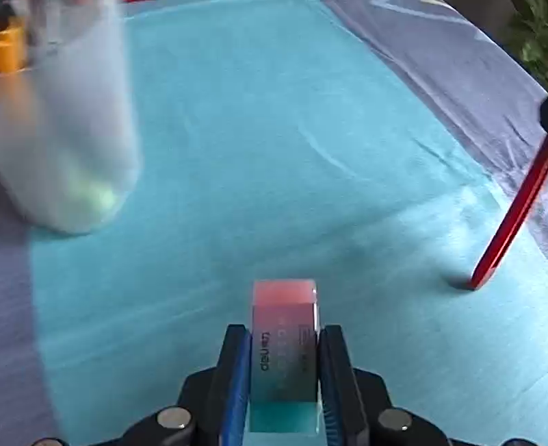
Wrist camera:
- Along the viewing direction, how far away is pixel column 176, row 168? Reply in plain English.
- The camera sees pixel column 176, row 168 at a depth of 21.2 cm.
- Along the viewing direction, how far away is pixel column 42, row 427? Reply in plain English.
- The camera sees pixel column 42, row 427 at a depth of 13.1 cm.
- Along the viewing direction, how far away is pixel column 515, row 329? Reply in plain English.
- The camera sees pixel column 515, row 329 at a depth of 17.2 cm.
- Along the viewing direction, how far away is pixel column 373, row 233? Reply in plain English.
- The camera sees pixel column 373, row 233 at a depth of 19.6 cm.
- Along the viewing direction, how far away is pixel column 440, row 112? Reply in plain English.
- The camera sees pixel column 440, row 112 at a depth of 25.8 cm.
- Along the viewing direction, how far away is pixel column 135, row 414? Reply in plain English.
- The camera sees pixel column 135, row 414 at a depth of 14.0 cm.
